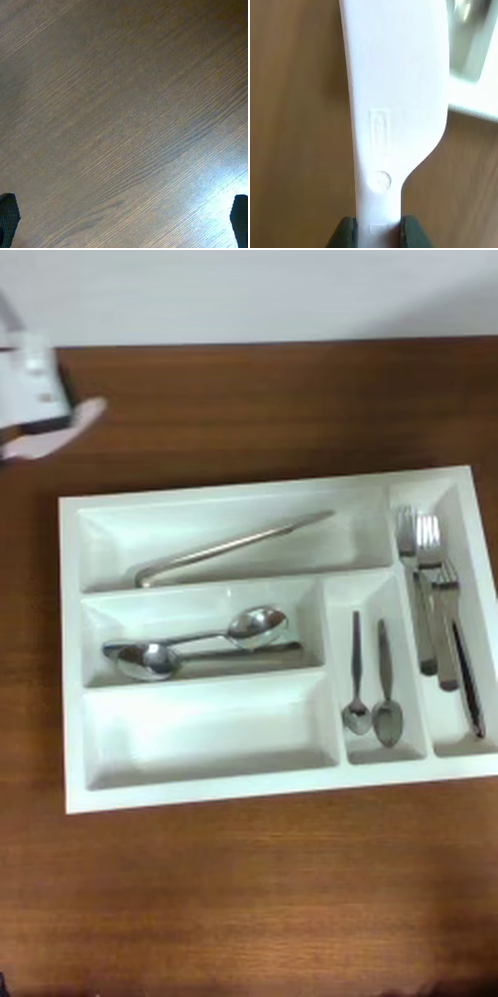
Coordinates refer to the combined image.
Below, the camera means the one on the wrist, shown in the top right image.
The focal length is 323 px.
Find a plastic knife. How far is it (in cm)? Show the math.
Pixel: (391, 89)
Edge pixels: (352, 119), (447, 115)
Size in pixels = sqrt((447 - 352)^2 + (119 - 115)^2) = 95 px
Physical size ≈ 2.5 cm
Distance from the camera = focal length * physical size / size in pixels = 323 * 2.5 / 95 = 8.5 cm
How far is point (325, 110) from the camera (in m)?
0.371
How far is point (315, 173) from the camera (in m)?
0.391
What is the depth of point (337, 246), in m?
0.073
